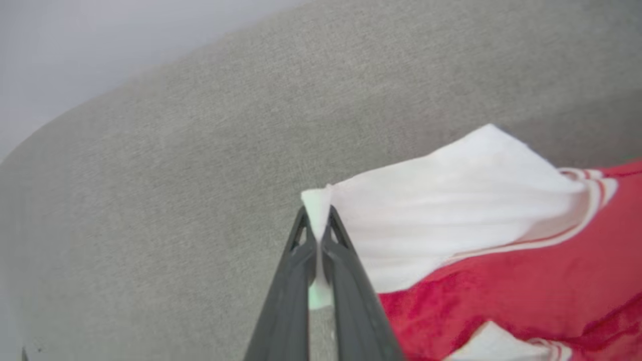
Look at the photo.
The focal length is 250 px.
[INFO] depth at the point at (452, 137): 19.2 centimeters
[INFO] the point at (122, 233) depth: 22.6 centimeters
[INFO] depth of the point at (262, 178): 20.8 centimeters
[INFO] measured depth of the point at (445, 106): 19.7 centimeters
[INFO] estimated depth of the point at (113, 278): 22.4 centimeters
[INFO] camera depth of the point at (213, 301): 20.4 centimeters
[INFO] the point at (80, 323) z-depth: 23.0 centimeters
